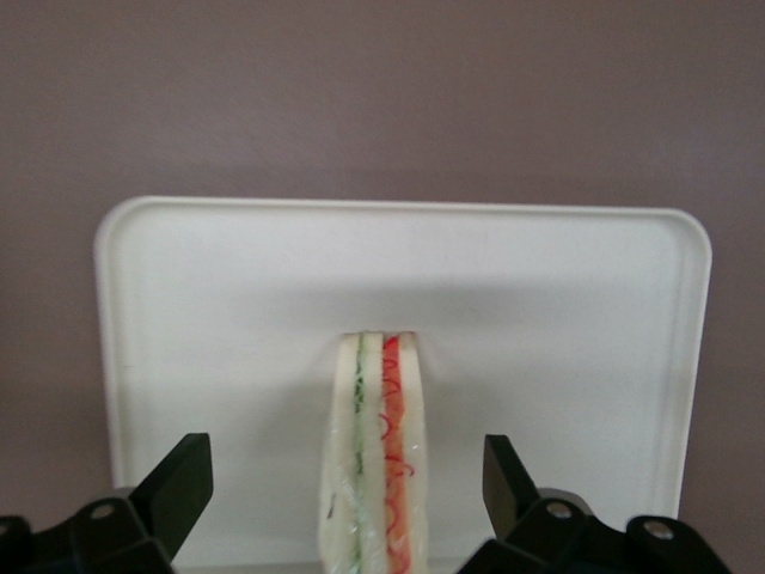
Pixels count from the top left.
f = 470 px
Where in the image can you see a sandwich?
(373, 460)
